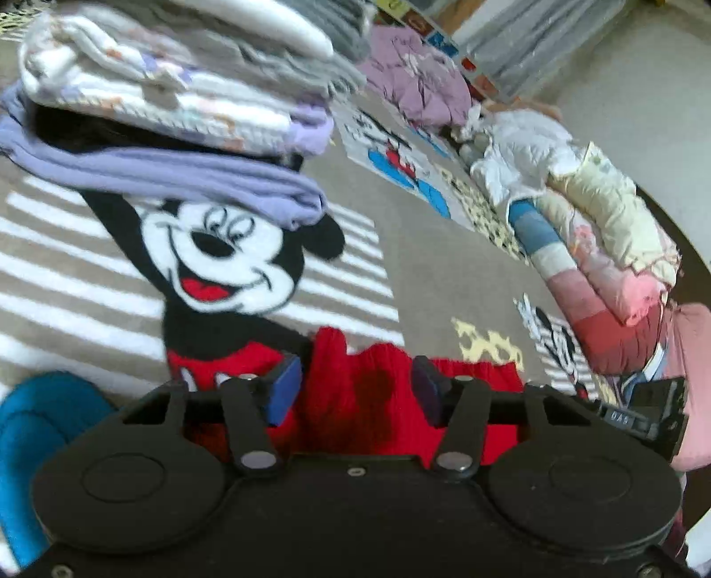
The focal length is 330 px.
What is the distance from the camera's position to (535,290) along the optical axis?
63.8cm

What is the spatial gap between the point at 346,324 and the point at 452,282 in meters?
0.199

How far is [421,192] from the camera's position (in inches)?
20.68

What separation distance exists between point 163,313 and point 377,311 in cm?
15.6

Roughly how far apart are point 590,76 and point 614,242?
56.19 inches

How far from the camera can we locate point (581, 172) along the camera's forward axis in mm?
734

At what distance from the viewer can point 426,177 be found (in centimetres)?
61.7

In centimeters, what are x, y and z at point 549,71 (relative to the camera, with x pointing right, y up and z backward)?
(105.3, 117.6, -129.2)

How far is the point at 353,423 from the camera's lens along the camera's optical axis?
15.1 centimetres

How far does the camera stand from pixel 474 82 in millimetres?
1350

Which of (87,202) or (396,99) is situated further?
(396,99)

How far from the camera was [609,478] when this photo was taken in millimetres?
43

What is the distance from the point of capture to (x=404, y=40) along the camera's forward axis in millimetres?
1085

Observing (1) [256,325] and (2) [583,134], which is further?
(2) [583,134]

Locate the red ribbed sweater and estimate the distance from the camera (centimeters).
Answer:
[356, 400], 16.2 centimeters

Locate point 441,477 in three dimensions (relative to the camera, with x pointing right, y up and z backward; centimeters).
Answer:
(1.7, -3.7, -5.6)

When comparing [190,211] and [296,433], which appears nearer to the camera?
[296,433]

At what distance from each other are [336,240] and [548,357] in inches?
15.53
